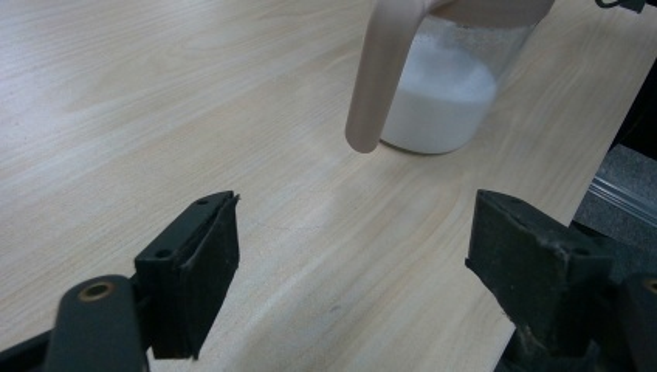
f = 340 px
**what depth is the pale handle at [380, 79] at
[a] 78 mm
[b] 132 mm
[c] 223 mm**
b

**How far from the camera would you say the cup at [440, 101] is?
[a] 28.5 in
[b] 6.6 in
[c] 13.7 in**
b

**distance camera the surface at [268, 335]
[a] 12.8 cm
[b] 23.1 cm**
a

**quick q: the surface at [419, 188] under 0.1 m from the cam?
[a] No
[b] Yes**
a

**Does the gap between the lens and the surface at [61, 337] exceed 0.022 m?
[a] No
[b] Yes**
b

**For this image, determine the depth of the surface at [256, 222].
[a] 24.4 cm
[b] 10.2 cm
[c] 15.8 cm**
c

